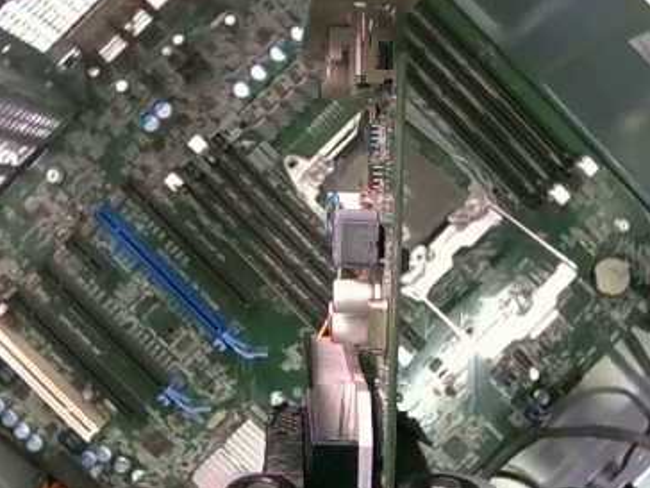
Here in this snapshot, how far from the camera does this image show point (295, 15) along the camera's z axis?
1.195 ft

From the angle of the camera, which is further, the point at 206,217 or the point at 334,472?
the point at 206,217

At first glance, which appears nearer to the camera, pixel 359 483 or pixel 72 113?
pixel 359 483

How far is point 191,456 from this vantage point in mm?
372

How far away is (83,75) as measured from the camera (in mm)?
353

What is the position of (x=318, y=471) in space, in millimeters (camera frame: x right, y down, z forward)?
(-1, 38, 119)

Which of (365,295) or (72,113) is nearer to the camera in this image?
(365,295)

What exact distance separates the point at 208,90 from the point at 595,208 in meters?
0.214

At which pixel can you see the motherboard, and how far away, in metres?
[186, 193], 0.344 metres

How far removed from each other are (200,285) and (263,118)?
0.303 ft

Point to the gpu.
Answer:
(356, 231)

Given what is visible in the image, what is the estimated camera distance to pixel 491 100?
36.8 cm

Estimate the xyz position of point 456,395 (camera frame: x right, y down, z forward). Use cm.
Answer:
(6.9, 8.0, 37.7)

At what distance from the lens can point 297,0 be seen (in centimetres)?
36.4

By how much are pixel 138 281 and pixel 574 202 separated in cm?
23.4

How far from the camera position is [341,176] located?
366 mm

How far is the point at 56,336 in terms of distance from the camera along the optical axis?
1.175 ft

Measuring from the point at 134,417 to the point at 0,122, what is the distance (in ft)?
0.536

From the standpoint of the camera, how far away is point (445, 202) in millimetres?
369
